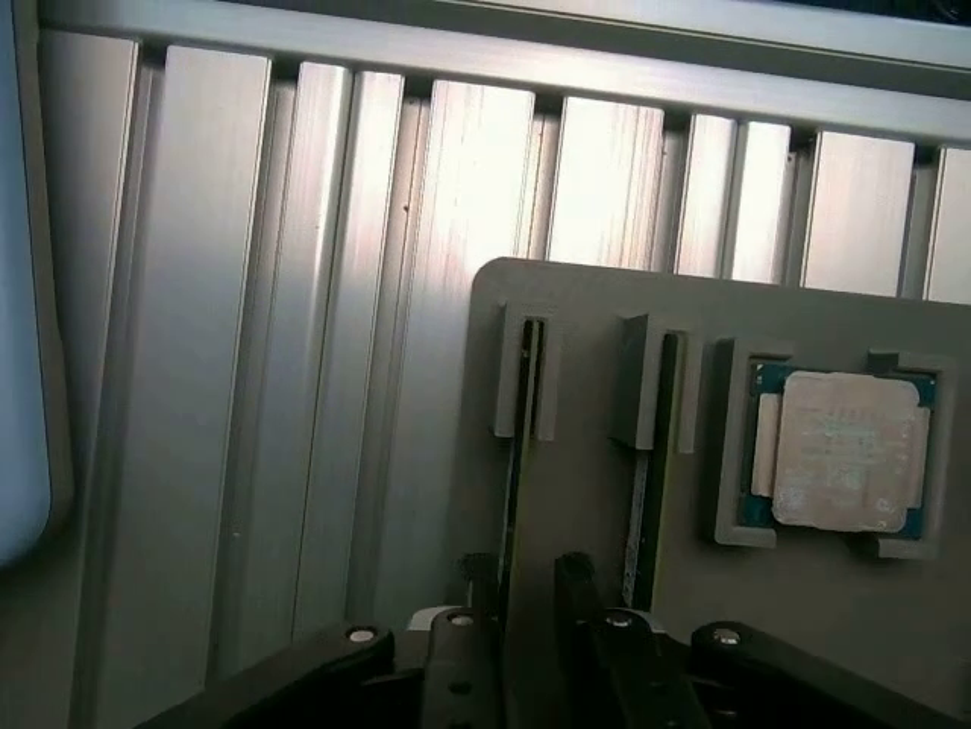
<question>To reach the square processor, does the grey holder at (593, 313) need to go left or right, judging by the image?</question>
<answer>right</answer>
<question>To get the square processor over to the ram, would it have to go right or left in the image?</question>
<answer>left</answer>
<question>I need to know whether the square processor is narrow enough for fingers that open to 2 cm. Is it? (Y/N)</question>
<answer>N</answer>
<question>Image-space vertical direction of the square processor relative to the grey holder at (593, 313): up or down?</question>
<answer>down</answer>
